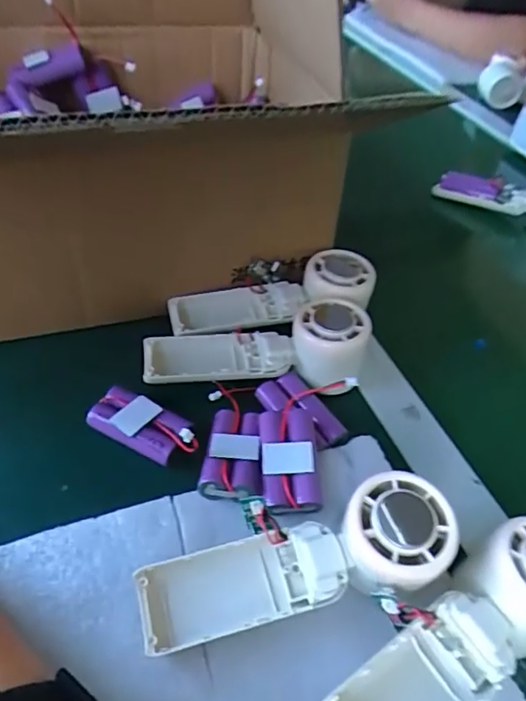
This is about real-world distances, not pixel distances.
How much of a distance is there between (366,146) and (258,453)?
77.6cm

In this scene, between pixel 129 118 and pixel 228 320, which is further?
pixel 228 320

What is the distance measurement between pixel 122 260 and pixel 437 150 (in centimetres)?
69.6

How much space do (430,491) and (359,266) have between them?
0.205 metres

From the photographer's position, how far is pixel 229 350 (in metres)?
0.421

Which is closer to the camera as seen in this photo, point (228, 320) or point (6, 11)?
point (228, 320)

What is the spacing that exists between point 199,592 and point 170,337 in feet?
0.622

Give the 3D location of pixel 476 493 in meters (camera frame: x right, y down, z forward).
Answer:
(0.149, 0.100, 0.377)

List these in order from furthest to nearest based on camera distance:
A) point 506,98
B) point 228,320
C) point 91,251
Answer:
point 506,98 → point 91,251 → point 228,320

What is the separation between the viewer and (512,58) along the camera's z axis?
926 millimetres

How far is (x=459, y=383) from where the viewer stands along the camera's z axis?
995 millimetres

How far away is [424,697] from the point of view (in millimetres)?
244

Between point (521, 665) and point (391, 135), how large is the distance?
846 mm

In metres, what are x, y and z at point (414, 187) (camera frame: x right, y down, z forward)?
(0.321, -0.346, 1.149)

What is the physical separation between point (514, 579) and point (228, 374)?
0.216 meters

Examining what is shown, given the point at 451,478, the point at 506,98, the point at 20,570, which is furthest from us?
the point at 506,98

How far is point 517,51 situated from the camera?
0.974 metres

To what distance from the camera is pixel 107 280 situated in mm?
640

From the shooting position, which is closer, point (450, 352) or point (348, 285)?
point (348, 285)

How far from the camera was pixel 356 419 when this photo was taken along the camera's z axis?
42.3cm

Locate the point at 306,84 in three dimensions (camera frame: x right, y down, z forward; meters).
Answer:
(0.040, -0.245, 0.499)

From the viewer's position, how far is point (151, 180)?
16.97 inches

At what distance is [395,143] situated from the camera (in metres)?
0.982
